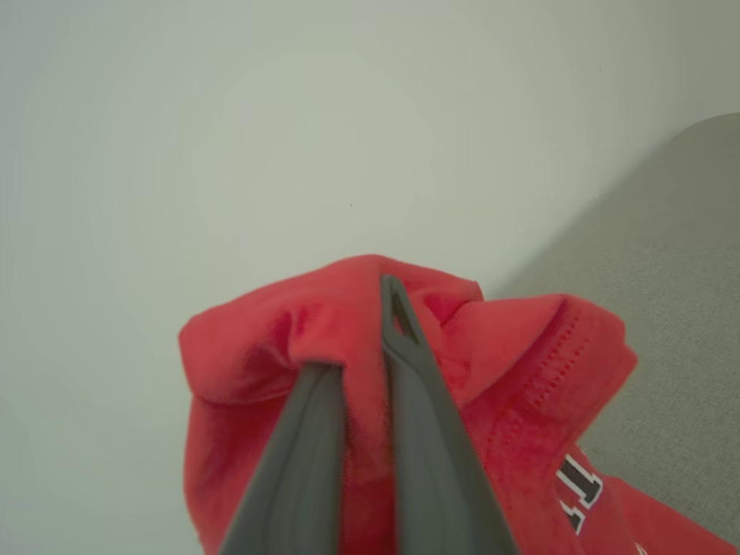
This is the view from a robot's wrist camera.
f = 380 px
The distance from the camera to point (31, 18) is 0.280 m.
In this image, the depth of point (70, 327) is roughly 0.380 m.
From the camera's viewpoint, the farther of point (66, 465) and point (736, 27) is point (736, 27).
Point (106, 506) appears at a camera distance of 0.469 m.
From where the picture was taken, point (106, 28) is about 0.308 m away.
From where the picture was taken, point (225, 68) is about 0.359 m away.
Going straight from point (31, 18) to point (736, 27) covers 1.016 m.
